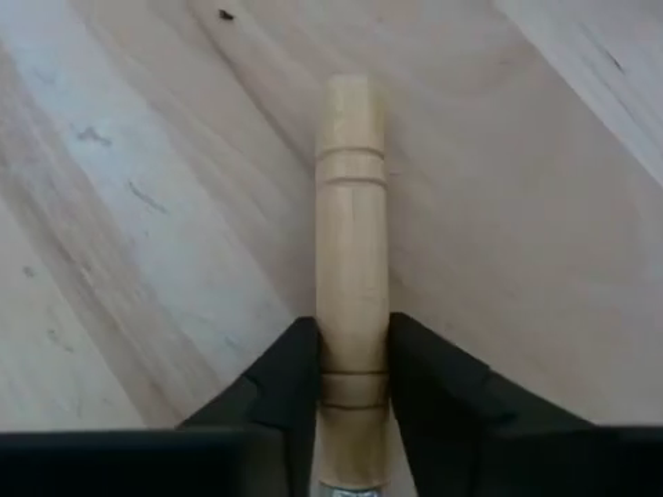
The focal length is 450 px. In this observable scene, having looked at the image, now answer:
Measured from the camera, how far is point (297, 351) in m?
0.083

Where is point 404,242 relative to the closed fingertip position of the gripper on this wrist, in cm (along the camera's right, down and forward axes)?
(1.4, -2.2, 0.0)

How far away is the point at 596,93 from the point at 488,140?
0.096 ft

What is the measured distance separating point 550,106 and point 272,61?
0.233 ft

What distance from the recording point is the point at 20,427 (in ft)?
0.345

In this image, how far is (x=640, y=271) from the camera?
0.355 ft

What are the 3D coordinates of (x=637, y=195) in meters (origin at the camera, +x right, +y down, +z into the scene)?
(0.073, -0.013, 0.111)

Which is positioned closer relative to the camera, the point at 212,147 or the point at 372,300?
the point at 372,300

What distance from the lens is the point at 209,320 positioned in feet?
0.354

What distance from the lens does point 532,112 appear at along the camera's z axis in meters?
0.114

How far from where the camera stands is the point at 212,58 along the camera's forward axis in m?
0.118

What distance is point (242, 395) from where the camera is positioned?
66mm

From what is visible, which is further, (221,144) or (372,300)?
(221,144)

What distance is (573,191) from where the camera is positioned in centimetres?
11.1

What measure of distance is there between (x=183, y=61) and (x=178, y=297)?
0.063m

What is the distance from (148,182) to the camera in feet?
0.371

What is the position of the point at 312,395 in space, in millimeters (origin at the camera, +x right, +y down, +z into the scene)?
(-4, 27, 82)

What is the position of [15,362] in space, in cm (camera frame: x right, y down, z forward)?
(-8.0, 2.9, 10.7)

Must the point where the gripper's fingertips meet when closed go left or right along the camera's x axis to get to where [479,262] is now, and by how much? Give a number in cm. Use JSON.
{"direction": "right", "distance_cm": 3.2}

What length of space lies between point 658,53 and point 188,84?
11.9 cm

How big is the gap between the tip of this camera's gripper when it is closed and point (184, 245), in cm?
4.6

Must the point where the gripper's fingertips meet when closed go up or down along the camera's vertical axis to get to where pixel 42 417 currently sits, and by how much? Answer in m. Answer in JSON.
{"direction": "down", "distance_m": 0.022}

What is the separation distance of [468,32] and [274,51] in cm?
5.1

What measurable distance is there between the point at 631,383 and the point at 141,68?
0.472ft
